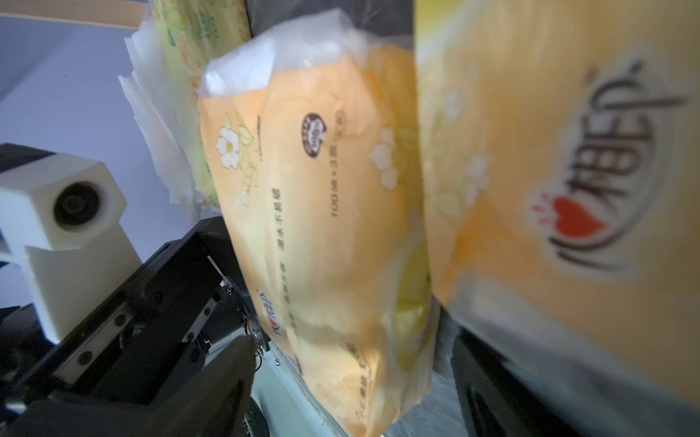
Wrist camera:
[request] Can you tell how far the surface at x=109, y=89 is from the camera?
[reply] 19.6 inches
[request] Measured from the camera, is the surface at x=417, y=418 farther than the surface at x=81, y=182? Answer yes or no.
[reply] Yes
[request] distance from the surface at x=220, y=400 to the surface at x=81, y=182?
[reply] 4.4 inches
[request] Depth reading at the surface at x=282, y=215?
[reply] 3.0 inches
